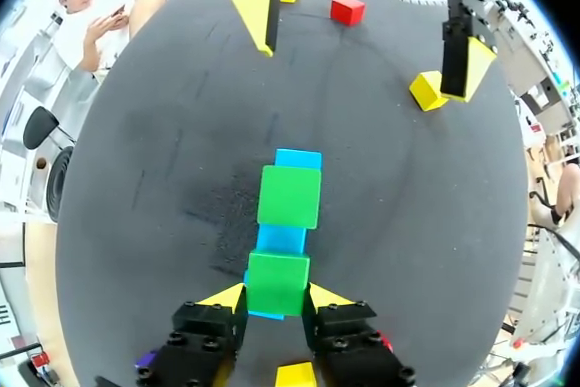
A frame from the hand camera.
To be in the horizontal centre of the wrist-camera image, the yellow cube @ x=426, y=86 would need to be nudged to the left.
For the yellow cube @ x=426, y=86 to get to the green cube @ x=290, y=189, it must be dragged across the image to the left.
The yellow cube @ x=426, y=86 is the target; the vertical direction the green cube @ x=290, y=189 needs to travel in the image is up.
